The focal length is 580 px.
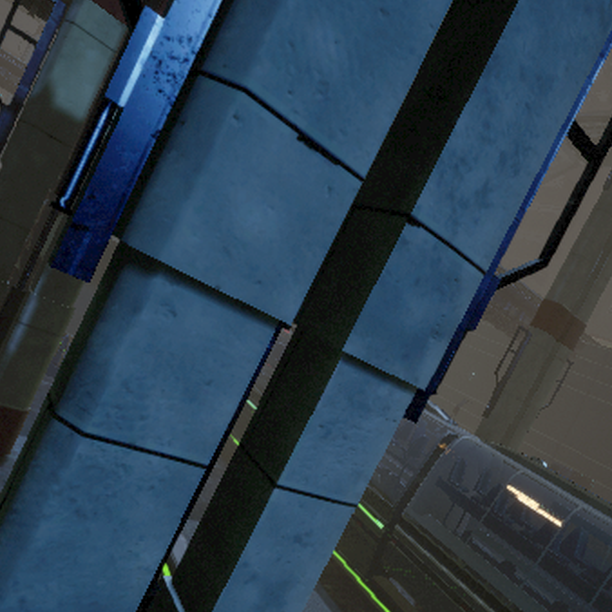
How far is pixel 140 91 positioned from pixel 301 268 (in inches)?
43.4

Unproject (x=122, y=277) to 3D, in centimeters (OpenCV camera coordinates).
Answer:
(-88, -11, 309)

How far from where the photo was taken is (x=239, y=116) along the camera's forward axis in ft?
9.77

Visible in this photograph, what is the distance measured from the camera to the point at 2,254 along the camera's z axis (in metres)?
12.6

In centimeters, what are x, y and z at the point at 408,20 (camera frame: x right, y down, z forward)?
(56, -145, 325)

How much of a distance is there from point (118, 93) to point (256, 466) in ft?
7.31

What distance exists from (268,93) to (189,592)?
3.12 metres

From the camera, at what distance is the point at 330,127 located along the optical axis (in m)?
3.18

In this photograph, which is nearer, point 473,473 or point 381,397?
point 381,397

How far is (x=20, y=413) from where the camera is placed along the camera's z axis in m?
13.1

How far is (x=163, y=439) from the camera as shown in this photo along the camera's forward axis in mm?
3172

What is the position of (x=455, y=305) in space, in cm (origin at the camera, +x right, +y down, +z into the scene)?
(101, 1, 381)

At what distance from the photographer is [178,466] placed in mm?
3237

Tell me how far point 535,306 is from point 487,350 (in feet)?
30.2

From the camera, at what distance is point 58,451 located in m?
3.03

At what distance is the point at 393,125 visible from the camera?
4091 millimetres

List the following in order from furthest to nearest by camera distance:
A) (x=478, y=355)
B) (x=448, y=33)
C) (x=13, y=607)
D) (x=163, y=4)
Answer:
(x=478, y=355)
(x=163, y=4)
(x=448, y=33)
(x=13, y=607)

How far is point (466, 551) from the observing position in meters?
13.1

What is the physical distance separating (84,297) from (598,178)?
50.1 metres

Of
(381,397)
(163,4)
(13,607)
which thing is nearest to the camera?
(13,607)

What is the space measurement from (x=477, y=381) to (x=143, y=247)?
37696 millimetres

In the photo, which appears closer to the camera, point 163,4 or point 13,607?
point 13,607

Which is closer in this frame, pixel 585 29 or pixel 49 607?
pixel 49 607
